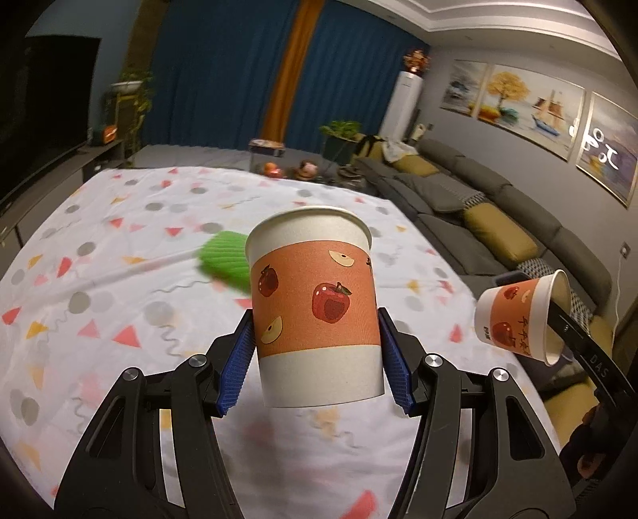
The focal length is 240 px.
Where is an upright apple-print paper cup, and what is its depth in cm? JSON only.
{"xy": [315, 304], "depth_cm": 8.8}
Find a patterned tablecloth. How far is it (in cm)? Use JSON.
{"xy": [120, 248], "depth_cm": 24.2}
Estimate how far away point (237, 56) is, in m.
2.101
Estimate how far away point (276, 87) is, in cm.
250.5
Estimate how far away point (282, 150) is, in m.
1.608
